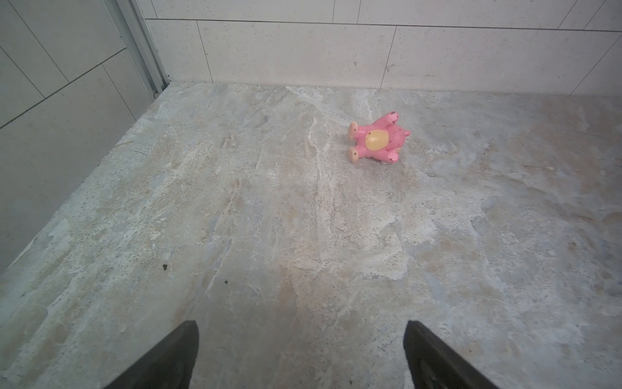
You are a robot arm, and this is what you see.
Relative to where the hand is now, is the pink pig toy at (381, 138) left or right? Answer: right
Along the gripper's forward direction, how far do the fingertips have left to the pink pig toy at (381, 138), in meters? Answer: 0.164
